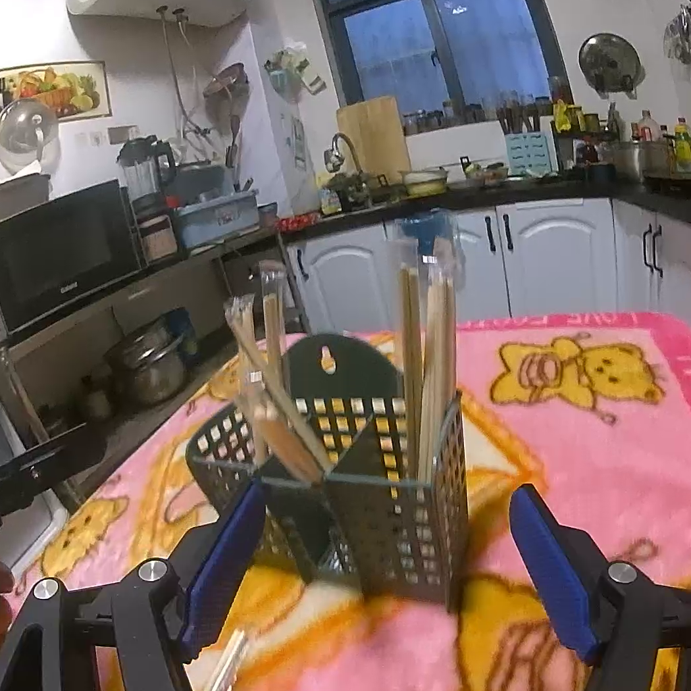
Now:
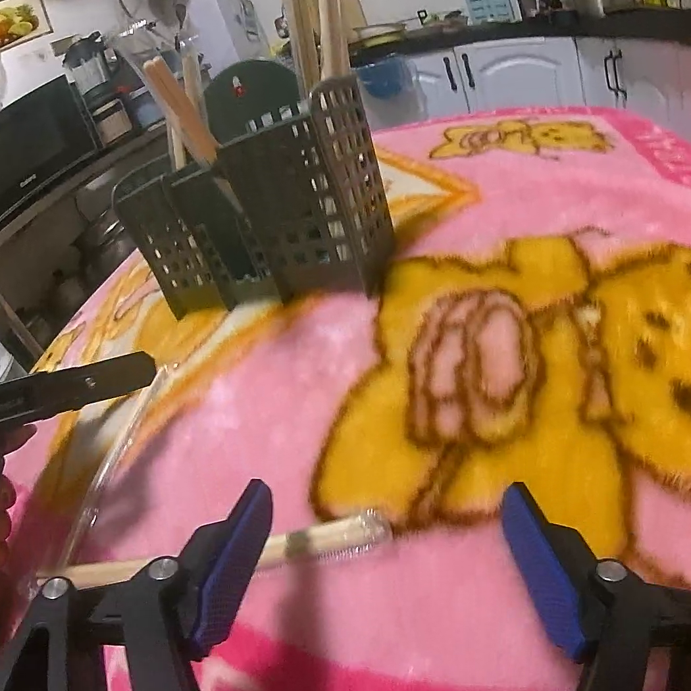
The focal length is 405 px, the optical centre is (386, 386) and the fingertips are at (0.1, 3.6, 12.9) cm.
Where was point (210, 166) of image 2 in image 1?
[309, 483]
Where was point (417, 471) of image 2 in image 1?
out of view
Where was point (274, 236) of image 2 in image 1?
[367, 552]
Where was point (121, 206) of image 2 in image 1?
[195, 465]
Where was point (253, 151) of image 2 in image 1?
[359, 493]
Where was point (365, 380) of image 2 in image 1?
out of view
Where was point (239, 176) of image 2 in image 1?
[340, 503]
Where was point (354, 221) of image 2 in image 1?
[447, 558]
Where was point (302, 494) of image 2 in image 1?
out of view
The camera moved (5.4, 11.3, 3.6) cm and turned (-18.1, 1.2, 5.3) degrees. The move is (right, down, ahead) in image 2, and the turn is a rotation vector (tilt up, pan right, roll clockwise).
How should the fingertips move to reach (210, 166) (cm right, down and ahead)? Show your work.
Same point in image 1: (309, 483)
Lens distortion: too large to triangulate
Estimated depth ≈ 18.6 cm
Right of the camera ≈ -9.8 cm
Down from the camera ≈ -12.3 cm
Offset = (right, down, depth) - fingertips = (-9.8, -12.3, 18.6) - (0.1, 3.6, 12.9) = (-9.9, -15.9, 5.7) cm
Would closing now pinch that exact spot? no
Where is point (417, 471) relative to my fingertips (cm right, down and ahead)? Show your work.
Same point in image 1: out of view, so can't triangulate
Estimated depth ≈ 14.0 cm
Right of the camera = (x - centre x) · depth / focal length = (417 - 386) · 14.0 / 405 = 1.1 cm
Down from the camera = (y - centre y) · depth / focal length = (471 - 386) · 14.0 / 405 = 2.9 cm
Offset = (right, down, depth) - fingertips = (1.1, 2.9, 14.0) - (0.1, 3.6, 12.9) = (1.0, -0.7, 1.1) cm
Would closing now pinch that exact spot? maybe
